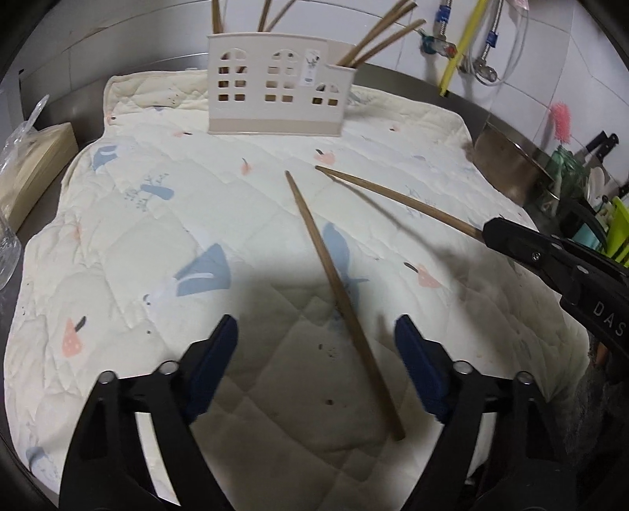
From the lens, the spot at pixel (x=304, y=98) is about 264 mm away.
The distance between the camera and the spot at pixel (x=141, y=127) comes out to 260 mm.
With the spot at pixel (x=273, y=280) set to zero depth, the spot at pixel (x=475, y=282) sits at 28 mm.
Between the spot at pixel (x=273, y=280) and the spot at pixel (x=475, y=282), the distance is 173 mm.
